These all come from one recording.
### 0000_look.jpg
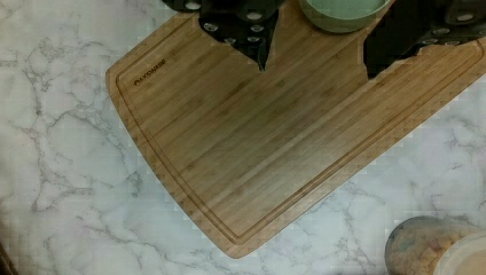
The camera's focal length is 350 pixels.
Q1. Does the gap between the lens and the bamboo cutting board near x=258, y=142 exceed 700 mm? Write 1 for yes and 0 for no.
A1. 0

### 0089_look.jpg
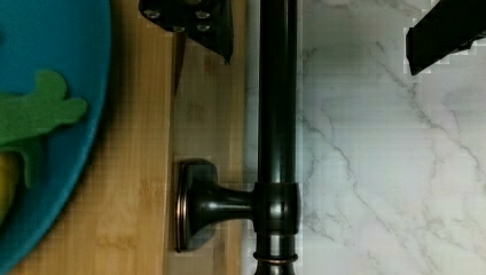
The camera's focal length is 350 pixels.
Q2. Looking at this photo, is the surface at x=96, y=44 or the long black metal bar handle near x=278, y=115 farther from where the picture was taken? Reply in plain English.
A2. The long black metal bar handle near x=278, y=115 is the farther one.

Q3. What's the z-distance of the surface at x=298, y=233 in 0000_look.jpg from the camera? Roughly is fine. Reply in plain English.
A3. Around 431 mm.

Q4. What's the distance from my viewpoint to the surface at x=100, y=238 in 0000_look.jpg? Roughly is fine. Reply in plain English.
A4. The camera is 454 mm from the surface at x=100, y=238 in 0000_look.jpg.

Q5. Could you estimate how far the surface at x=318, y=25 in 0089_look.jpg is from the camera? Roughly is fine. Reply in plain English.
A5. It's about 286 mm away.

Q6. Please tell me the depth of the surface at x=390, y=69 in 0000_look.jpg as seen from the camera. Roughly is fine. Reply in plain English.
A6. That's 432 mm.

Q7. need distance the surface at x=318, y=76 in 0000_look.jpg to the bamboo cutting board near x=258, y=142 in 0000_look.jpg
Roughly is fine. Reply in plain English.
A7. Roughly 110 mm in a straight line.

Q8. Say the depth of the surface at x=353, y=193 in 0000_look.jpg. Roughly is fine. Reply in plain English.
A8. The depth is 430 mm.

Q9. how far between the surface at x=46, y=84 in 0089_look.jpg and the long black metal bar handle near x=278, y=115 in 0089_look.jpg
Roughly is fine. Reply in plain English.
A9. Close to 120 mm.

